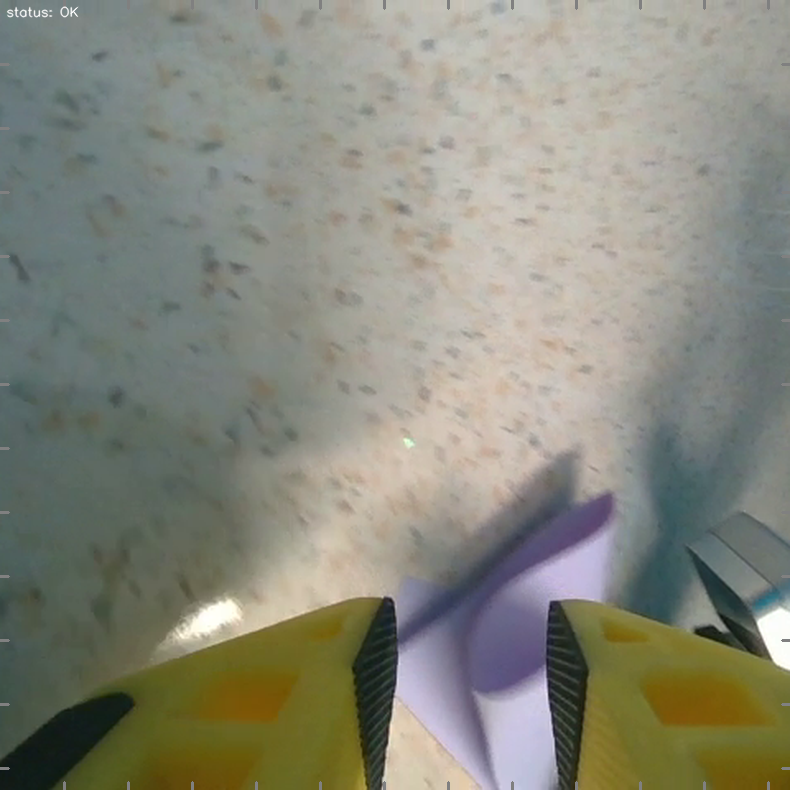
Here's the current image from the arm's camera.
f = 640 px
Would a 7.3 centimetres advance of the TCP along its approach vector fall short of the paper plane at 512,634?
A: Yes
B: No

B

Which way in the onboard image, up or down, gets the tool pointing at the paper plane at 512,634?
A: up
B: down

B

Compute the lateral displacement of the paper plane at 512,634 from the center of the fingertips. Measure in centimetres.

right: 0.9 centimetres

